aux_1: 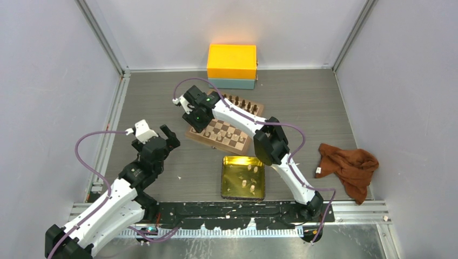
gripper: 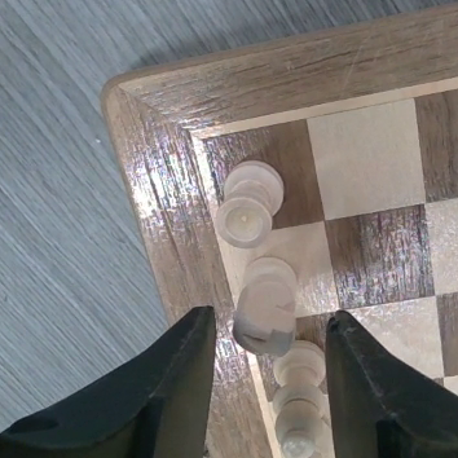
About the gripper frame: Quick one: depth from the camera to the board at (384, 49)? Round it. around 0.15 m
